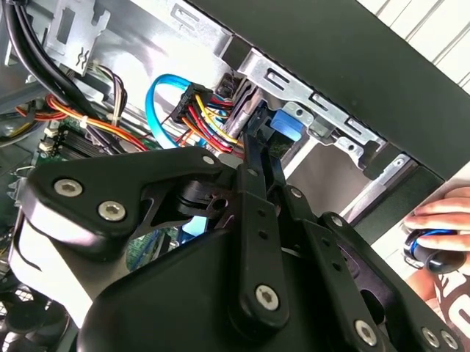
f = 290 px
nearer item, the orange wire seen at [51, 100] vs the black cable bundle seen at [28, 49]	The black cable bundle.
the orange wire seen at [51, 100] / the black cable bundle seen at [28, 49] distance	0.059m.
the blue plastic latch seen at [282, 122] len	0.017m.
